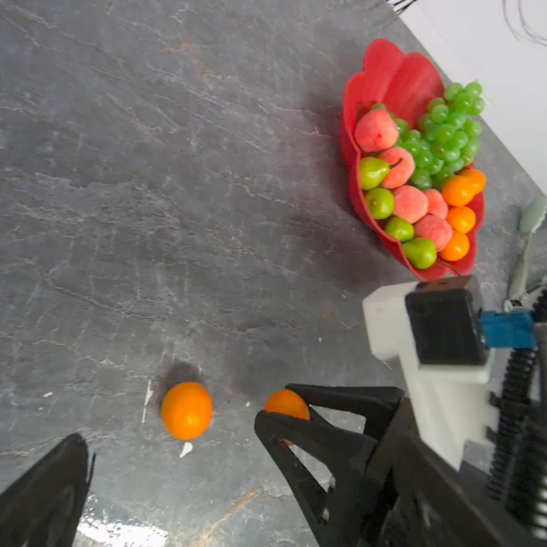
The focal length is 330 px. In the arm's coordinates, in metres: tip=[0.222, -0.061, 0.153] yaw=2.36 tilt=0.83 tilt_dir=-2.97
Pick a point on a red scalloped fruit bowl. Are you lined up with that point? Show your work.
Red scalloped fruit bowl: at (398, 81)
Spot straight below the gripper: (122, 376)
Error right in the picture ≈ 0.291 m
Error up in the picture ≈ 0.294 m
Picture right, in the arm's axes = (cos(yaw), sin(yaw)) = (cos(2.36), sin(2.36)) = (-0.710, 0.704)
Picture up, in the arm's axes = (-sin(yaw), cos(yaw)) = (-0.704, -0.710)
Move = error right * picture right + error up * picture up = 0.291 * (-0.710, 0.704) + 0.294 * (-0.704, -0.710) = (-0.414, -0.004) m
Goal = tip + move = (0.222, -0.061) + (-0.414, -0.004) = (-0.192, -0.065) m
Distance to move = sqrt((-0.414)^2 + (-0.004)^2) = 0.414 m
Lined up (within 0.02 m)? 0.414 >= 0.02, so no
